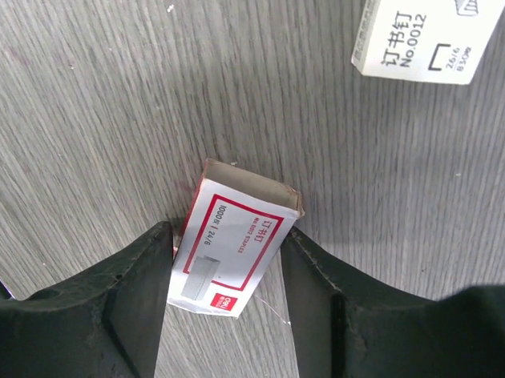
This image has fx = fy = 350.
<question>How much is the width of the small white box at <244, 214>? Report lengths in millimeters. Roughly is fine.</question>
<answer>Approx. 36mm.</answer>
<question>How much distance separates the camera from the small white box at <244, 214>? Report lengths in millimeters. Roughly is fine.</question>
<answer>Approx. 126mm.</answer>
